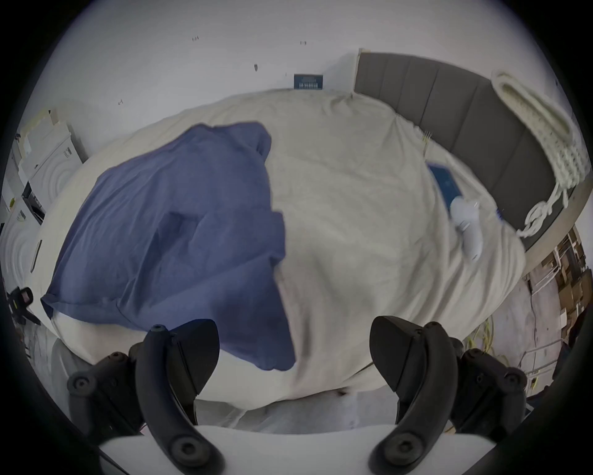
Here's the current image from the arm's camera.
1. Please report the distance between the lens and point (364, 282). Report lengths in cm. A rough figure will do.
Roughly 18 centimeters.
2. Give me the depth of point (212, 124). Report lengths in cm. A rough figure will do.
Somewhere near 43 centimeters.
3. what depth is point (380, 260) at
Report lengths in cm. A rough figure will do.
Point (380, 260) sits about 20 centimeters away.
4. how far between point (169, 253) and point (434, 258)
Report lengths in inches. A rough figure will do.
That's roughly 14 inches.
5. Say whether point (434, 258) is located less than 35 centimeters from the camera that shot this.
Yes
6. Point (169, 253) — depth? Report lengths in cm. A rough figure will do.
Estimated at 20 centimeters.
